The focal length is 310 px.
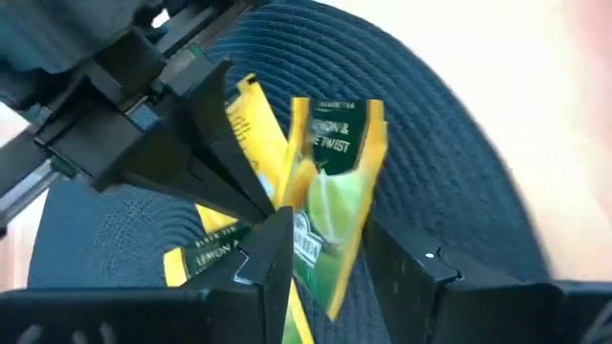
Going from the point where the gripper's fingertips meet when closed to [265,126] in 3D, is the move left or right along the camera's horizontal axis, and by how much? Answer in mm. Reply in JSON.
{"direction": "left", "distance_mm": 30}

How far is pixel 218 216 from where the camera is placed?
171 millimetres

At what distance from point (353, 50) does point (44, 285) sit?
1.033 feet

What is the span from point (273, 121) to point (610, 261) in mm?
140

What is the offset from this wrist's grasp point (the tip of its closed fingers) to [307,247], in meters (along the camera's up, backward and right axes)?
(-0.014, -0.025, -0.009)

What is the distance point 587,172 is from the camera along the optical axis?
10.1 cm

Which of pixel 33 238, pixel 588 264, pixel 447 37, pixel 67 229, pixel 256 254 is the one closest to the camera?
pixel 256 254

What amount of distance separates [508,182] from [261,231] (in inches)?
3.53

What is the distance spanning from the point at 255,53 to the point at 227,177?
81 mm

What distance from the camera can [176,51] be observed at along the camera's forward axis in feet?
0.431

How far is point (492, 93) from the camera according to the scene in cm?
11.8

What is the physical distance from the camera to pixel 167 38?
12.7 cm

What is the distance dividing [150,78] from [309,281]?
103 millimetres

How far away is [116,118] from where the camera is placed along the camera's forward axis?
0.361ft

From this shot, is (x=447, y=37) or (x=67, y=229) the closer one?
(x=447, y=37)

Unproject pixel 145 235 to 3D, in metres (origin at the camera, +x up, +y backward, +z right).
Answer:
(-0.043, -0.205, -0.104)

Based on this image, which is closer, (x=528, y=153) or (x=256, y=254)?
(x=256, y=254)

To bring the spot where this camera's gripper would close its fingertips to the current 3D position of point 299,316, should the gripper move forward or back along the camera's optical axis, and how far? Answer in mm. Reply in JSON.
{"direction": "forward", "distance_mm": 31}

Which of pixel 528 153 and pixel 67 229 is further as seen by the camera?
pixel 67 229

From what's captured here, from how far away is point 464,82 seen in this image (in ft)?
0.406

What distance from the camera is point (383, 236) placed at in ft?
0.283

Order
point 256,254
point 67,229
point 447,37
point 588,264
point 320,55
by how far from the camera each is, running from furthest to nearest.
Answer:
point 67,229 > point 320,55 > point 447,37 > point 588,264 > point 256,254

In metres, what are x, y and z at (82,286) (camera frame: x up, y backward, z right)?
(-0.088, -0.235, -0.168)

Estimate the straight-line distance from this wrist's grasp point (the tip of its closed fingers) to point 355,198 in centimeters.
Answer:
1.5

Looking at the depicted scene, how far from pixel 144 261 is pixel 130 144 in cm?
12.0

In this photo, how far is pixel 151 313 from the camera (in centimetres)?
3.4

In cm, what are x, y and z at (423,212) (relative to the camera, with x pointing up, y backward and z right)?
(-1.6, -12.2, 4.7)
